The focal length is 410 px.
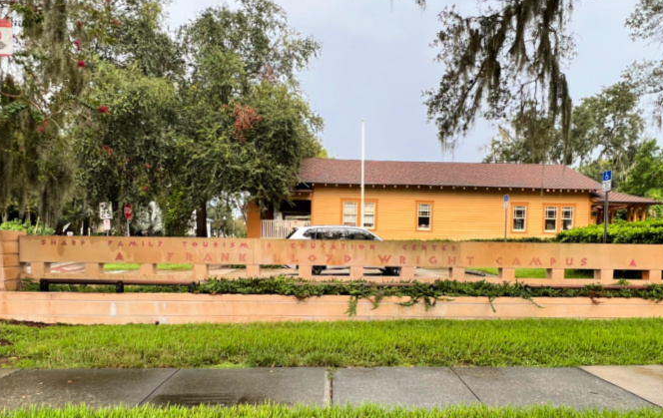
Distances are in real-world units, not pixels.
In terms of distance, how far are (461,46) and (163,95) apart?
14.6 m

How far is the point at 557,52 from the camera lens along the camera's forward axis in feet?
18.4

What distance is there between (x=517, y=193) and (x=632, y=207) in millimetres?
8143

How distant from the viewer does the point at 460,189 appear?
21590 millimetres

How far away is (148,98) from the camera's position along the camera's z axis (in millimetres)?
16822

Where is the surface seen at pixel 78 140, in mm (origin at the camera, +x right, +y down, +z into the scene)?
(-8552, -2327, 13608)

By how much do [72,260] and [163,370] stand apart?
3501 millimetres

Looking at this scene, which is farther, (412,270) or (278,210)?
(278,210)

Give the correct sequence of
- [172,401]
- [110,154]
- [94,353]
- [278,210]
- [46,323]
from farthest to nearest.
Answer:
[278,210], [110,154], [46,323], [94,353], [172,401]

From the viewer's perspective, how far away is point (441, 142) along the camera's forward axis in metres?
6.57

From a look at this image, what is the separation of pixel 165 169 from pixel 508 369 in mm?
17572

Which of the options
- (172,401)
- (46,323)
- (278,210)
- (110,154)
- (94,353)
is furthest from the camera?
(278,210)

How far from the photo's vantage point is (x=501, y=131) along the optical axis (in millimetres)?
6368

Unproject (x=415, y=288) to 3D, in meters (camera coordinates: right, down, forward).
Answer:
(1.29, 1.22, 6.45)

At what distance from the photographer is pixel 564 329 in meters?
5.71

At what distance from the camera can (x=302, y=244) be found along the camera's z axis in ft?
22.2

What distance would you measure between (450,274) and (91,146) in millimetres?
15376

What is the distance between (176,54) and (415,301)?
19817 mm

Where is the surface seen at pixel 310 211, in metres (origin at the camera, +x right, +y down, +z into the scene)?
(-1.22, 0.16, 23.06)

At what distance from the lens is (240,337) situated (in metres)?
5.05

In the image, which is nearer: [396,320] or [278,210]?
[396,320]

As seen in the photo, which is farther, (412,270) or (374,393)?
(412,270)

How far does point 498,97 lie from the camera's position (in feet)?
20.0
